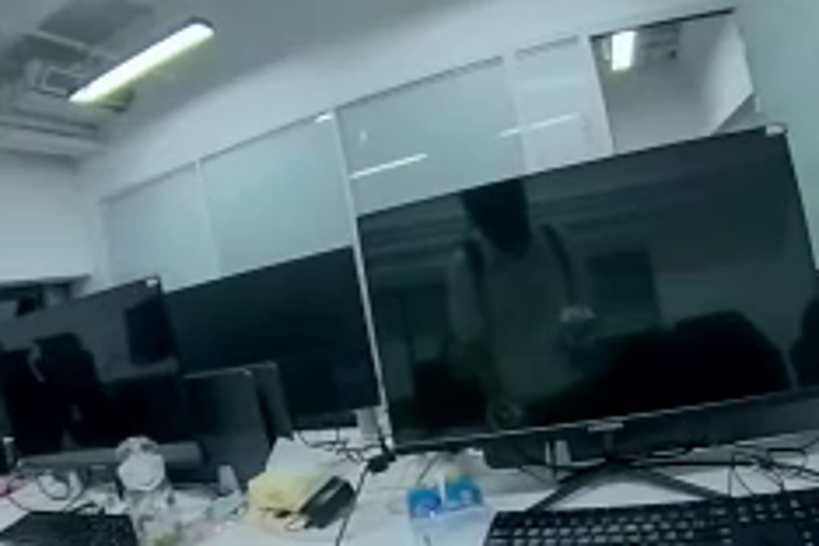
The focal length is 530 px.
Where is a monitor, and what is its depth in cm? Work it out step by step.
Position in the image: (617, 295)
Edge pixels: (569, 167), (619, 436)
Size in pixels = sqrt((619 - 569)**2 + (436 - 167)**2) = 274 px
True size ~ 36.3 cm
Distance from the camera = focal length * true size / size in pixels = 530 * 36.3 / 274 = 70.2 cm
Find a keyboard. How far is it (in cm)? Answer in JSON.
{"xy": [789, 530], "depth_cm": 47.0}
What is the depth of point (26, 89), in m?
2.996
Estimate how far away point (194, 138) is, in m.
3.592
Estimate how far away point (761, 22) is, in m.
2.201
